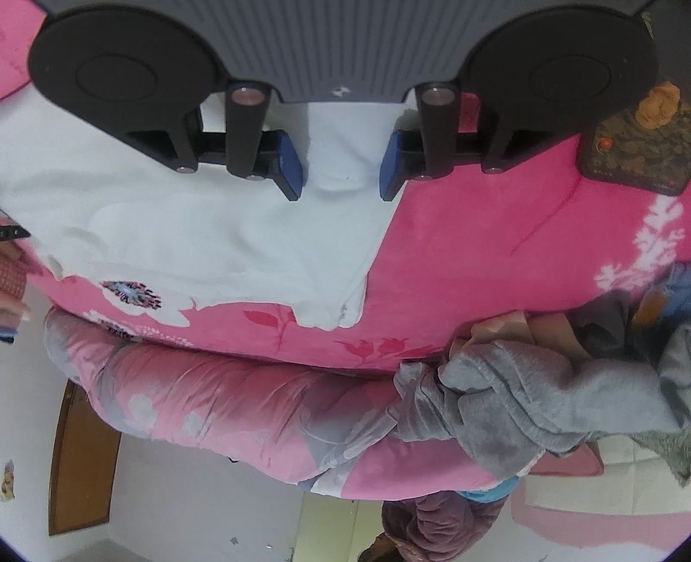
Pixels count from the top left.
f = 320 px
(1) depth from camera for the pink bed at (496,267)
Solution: 8.6 inches
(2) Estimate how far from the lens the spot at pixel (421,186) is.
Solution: 6.5 inches
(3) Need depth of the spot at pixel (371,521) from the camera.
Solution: 64.1 inches
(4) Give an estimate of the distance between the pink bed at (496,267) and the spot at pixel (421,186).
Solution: 3.9 inches
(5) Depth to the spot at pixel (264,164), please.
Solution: 4.0 inches
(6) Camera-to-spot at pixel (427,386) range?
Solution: 15.8 inches
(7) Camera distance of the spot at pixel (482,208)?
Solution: 6.7 inches
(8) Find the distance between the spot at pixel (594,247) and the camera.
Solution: 6.8 inches
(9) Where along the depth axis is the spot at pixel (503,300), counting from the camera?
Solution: 10.5 inches
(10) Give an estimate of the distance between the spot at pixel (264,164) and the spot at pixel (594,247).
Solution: 8.5 inches
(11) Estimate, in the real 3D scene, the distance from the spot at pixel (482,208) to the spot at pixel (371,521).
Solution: 88.8 inches
